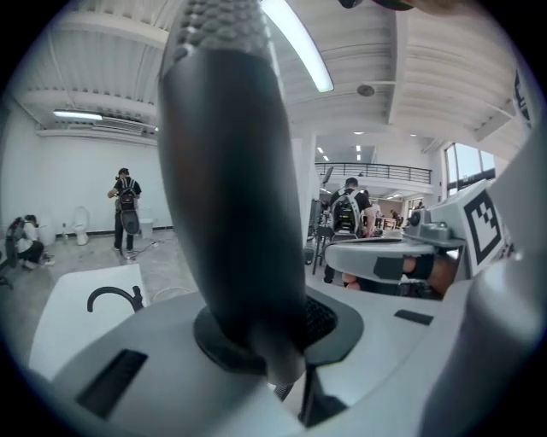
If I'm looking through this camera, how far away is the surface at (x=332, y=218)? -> approx. 1.513 meters
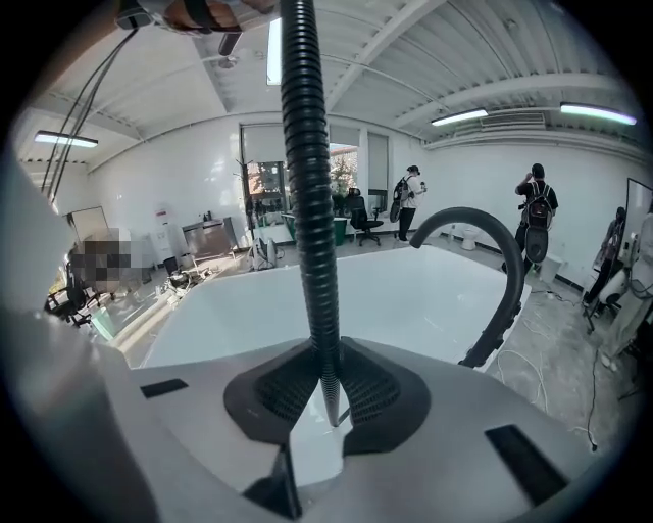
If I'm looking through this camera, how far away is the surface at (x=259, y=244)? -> approx. 2.014 meters
